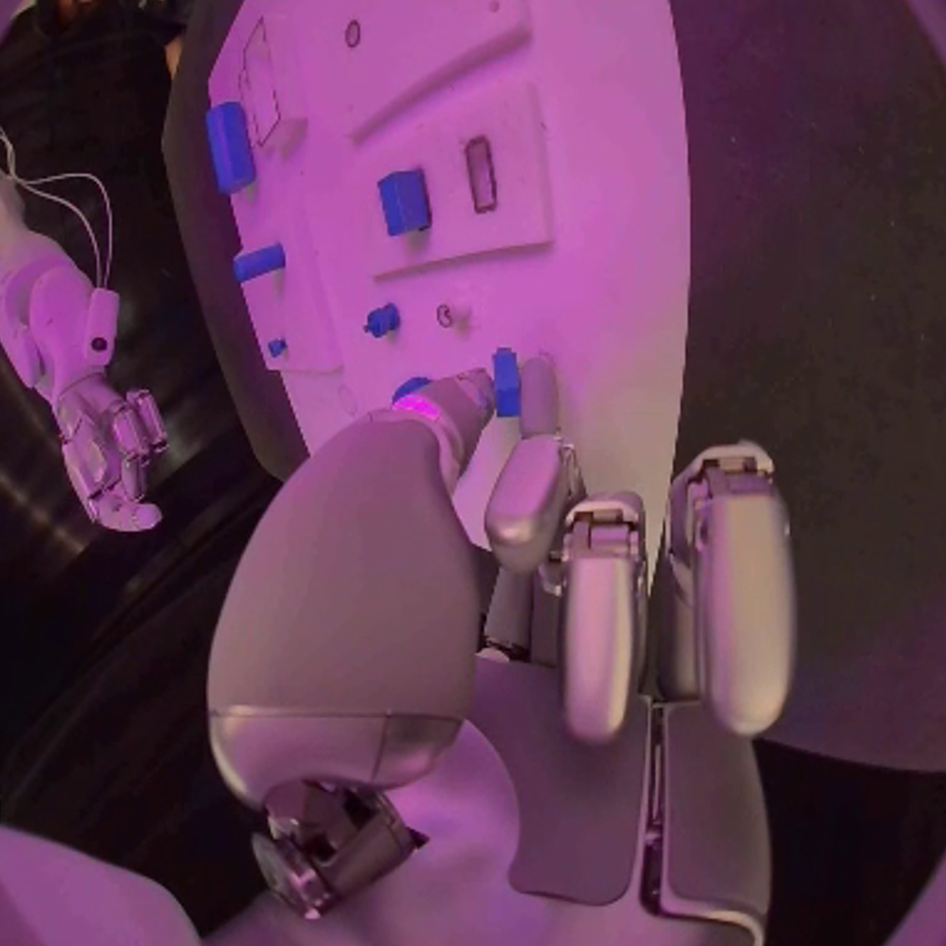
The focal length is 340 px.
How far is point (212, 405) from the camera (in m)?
0.915
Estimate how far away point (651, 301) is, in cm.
11.1
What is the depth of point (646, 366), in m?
0.124
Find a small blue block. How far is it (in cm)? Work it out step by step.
Location: (403, 194)
Opposite edges: (399, 171), (411, 230)
Size in pixels = √((411 - 399)² + (230 - 171)²) = 60 px
Physical size ≈ 2.2 cm
Distance = focal length · physical size / size in pixels = 340 · 2.2 / 60 = 12.5 cm
